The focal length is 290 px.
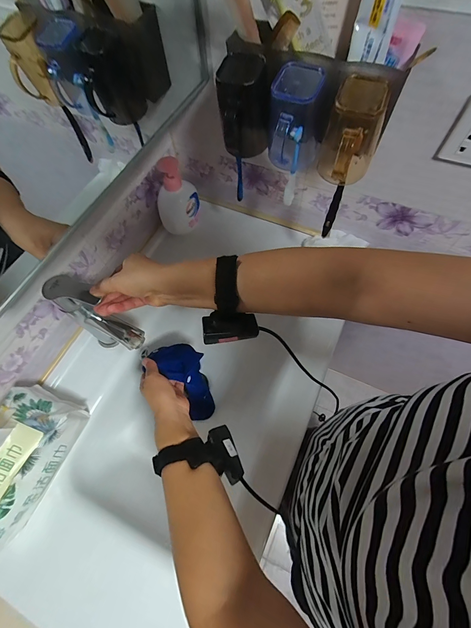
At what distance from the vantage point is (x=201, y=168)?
26.41 inches

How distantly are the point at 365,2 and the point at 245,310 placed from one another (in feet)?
1.204

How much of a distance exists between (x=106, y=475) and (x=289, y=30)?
28.49 inches

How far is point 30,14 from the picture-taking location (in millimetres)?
444

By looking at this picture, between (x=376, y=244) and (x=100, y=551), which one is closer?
(x=100, y=551)

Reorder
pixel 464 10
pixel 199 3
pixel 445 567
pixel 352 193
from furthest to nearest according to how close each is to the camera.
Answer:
pixel 352 193, pixel 199 3, pixel 464 10, pixel 445 567

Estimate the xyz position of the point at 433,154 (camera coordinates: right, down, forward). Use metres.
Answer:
(0.301, -0.243, 0.438)

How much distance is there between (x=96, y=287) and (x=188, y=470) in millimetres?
254

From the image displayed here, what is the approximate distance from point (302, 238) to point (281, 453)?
0.468 meters

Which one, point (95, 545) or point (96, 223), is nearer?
point (95, 545)

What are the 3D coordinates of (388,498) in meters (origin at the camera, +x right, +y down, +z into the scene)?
(0.117, 0.142, 0.221)

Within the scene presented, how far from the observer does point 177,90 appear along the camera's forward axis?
54.5cm

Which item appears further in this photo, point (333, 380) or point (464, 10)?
point (333, 380)

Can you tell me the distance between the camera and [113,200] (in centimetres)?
53.9

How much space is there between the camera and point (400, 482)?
0.220 metres

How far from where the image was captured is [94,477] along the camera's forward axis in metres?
0.518

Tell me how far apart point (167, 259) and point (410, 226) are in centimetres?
55.2

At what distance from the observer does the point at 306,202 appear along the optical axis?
2.044 ft

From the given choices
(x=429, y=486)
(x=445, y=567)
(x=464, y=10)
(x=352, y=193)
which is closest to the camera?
(x=445, y=567)

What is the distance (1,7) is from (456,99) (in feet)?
2.688

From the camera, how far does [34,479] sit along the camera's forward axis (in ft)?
1.387

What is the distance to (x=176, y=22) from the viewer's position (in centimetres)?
44.4

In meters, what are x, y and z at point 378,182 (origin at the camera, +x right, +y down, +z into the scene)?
(0.254, -0.233, 0.509)
